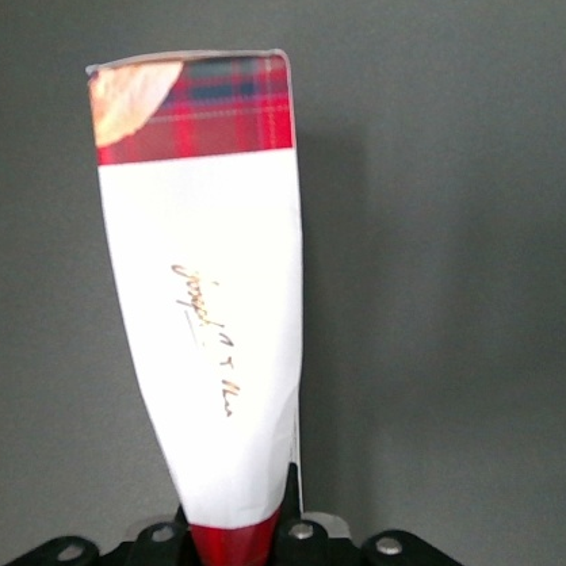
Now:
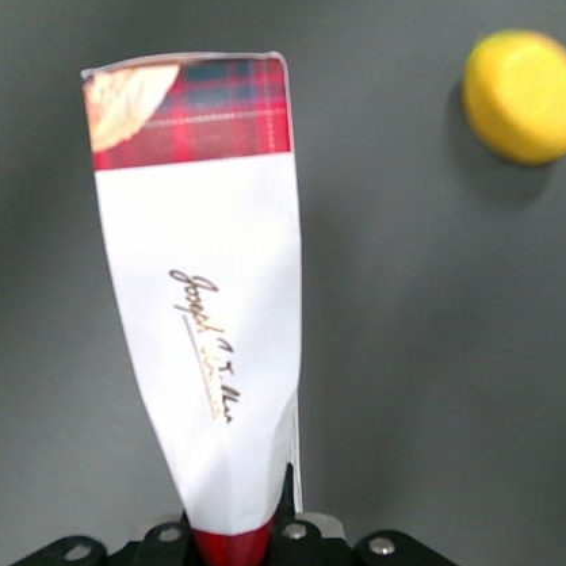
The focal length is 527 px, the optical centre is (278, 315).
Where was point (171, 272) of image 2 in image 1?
moved
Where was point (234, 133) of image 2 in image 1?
moved
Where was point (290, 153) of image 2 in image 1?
moved
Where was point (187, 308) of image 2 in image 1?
moved
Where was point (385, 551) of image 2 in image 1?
on the gripper
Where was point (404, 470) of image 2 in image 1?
out of view
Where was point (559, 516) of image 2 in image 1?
out of view
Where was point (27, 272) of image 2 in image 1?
out of view
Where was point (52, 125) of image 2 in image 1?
out of view
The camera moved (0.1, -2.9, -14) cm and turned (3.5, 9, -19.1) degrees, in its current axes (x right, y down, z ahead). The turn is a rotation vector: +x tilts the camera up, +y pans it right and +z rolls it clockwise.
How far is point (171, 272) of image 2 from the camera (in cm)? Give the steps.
Same point in image 1: it moved, so can't triangulate
Estimated depth ≈ 10.6 cm
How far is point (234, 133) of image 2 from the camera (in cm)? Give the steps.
Same point in image 1: it moved, so can't triangulate
Estimated depth ≈ 10.4 cm
